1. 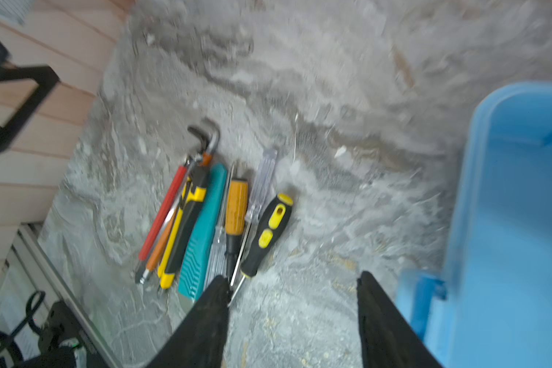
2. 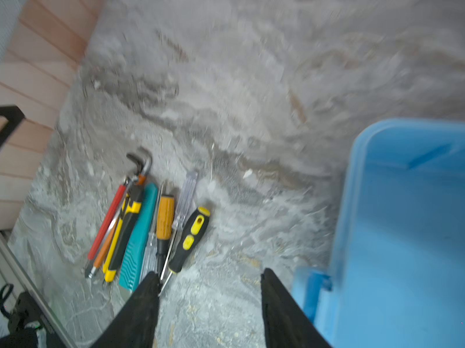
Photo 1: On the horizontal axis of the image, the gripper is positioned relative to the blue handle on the right.
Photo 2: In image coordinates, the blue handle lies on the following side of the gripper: left.
